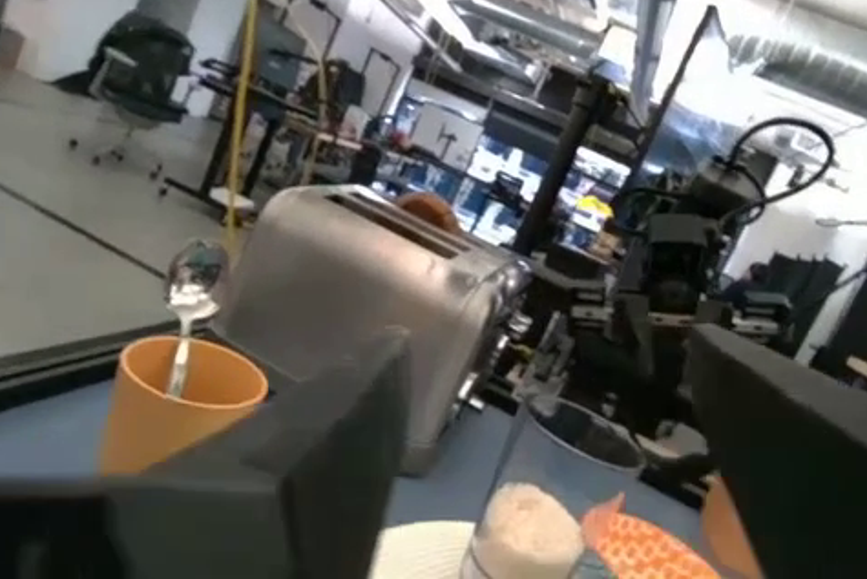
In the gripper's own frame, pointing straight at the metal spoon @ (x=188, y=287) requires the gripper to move down.
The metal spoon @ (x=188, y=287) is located 0.321 meters from the end effector's fingertips.
